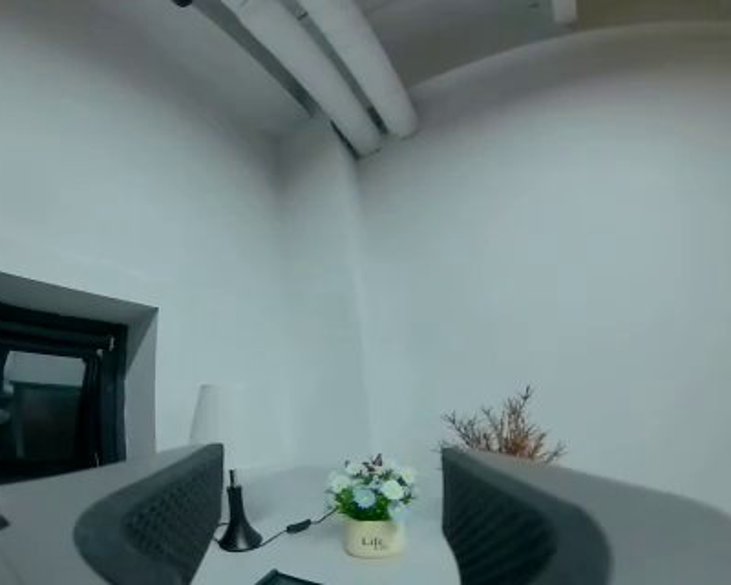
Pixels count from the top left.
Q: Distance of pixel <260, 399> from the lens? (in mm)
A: 518 mm, roughly.
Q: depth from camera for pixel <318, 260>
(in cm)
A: Its depth is about 122.0 cm.
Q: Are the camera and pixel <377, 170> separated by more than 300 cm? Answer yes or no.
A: no
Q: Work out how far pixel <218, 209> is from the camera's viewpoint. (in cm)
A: That's 101.6 cm.
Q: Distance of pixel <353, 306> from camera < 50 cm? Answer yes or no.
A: no
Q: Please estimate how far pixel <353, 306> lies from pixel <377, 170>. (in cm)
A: About 82.5 cm apart.
